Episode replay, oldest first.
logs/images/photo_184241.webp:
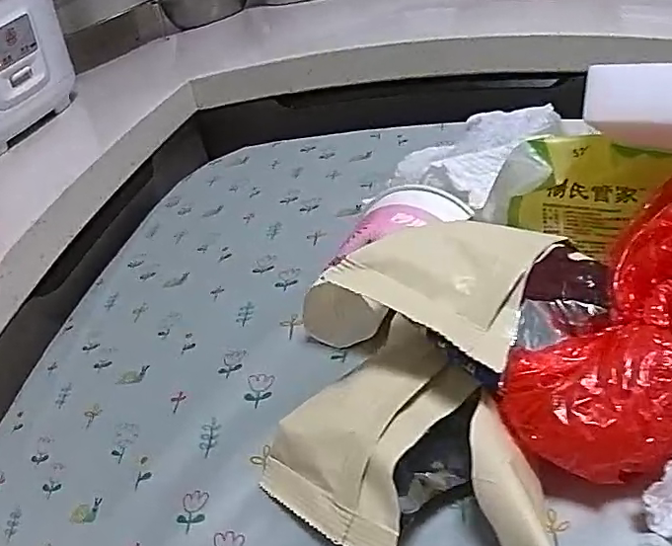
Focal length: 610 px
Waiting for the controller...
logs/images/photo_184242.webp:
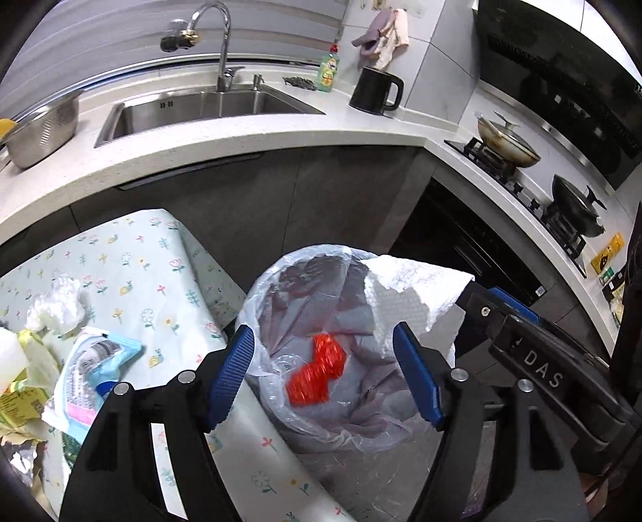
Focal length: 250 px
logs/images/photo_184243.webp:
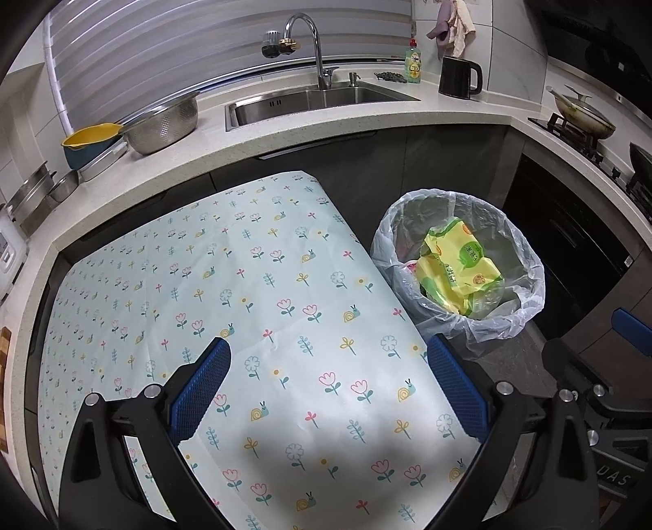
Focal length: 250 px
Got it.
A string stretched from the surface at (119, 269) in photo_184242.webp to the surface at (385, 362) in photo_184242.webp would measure 411 millimetres.
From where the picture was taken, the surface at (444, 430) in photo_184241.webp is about 236 millimetres away.
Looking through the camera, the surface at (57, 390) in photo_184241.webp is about 385 millimetres away.
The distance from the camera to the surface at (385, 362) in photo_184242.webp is 367 millimetres.
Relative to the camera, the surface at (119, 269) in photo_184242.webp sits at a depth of 235 millimetres.
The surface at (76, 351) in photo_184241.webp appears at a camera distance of 416 millimetres.
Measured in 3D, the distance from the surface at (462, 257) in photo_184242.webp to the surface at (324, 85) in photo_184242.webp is 879 millimetres.
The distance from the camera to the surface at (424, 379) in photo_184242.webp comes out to 76 millimetres.
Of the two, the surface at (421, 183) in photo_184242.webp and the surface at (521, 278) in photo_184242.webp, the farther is the surface at (421, 183) in photo_184242.webp.
